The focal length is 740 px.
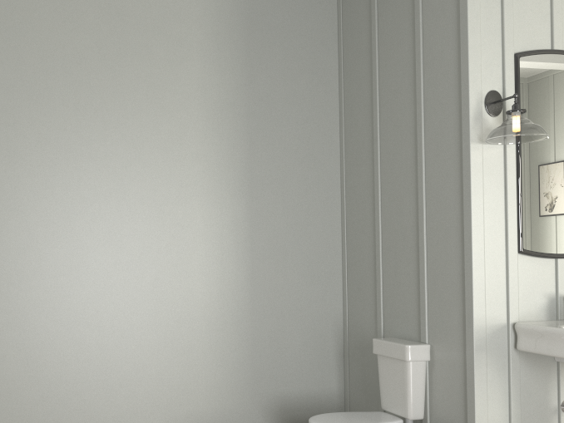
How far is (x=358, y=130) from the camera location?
409cm

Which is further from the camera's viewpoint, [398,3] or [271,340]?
[271,340]

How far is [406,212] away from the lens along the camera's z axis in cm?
362

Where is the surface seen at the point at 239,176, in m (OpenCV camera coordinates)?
(-0.23, -0.19, 4.03)

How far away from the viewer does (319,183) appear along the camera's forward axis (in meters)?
4.21

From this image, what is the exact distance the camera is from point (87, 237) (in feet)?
12.2

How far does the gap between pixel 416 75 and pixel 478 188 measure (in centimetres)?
68

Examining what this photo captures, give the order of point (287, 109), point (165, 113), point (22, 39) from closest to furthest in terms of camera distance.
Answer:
point (22, 39) < point (165, 113) < point (287, 109)

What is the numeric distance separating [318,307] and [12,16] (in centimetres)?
224

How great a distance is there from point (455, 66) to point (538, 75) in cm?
34

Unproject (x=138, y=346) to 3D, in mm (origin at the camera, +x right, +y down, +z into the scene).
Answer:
(-747, 709, 3759)

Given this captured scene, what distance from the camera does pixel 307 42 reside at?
424cm

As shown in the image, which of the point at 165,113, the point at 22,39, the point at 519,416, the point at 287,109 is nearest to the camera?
the point at 519,416

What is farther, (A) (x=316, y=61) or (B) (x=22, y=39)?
(A) (x=316, y=61)

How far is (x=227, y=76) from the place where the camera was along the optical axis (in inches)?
159

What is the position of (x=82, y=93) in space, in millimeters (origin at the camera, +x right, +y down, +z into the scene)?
(-1025, -613, 3748)

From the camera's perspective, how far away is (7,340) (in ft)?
11.5

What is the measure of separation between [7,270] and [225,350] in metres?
1.23

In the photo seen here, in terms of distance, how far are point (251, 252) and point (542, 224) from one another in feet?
4.84

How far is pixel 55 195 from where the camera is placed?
366 centimetres

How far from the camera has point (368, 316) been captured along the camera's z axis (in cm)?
396

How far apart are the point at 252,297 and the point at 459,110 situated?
58.0 inches

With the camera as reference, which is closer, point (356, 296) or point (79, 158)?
point (79, 158)
